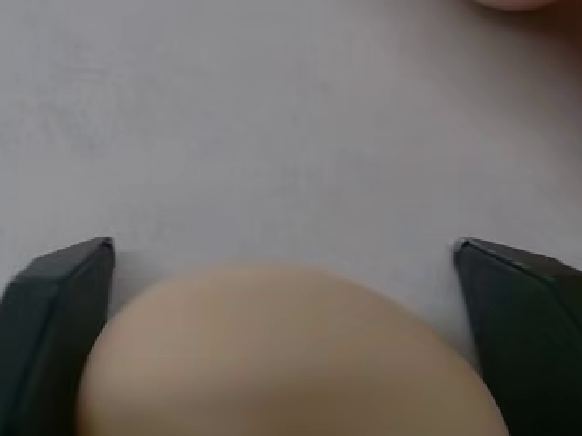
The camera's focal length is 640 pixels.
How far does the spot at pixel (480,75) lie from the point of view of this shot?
12.9 cm
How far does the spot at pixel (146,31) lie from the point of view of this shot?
13.7 cm
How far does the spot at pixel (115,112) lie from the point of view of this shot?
12.3 cm
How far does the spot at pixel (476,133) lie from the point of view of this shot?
12.1 cm
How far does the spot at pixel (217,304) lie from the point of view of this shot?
7.5 cm
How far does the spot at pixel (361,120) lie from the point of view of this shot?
12.2 cm
